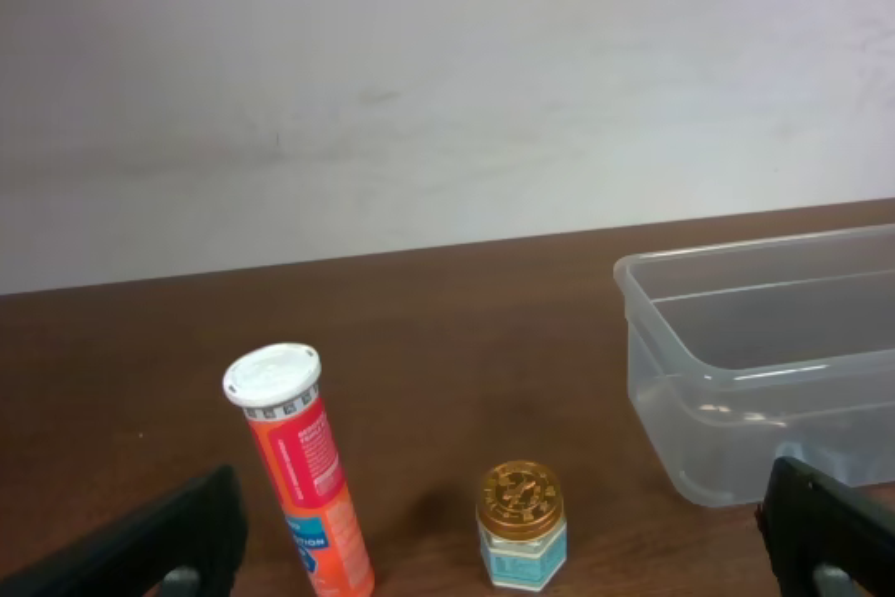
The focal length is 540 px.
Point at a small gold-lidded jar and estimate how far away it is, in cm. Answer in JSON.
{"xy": [521, 526], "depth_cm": 23.4}
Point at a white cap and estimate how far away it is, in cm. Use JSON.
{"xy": [275, 375], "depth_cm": 19.6}
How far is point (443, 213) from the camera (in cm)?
61.1
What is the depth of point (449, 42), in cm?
52.8
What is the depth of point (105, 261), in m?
0.588
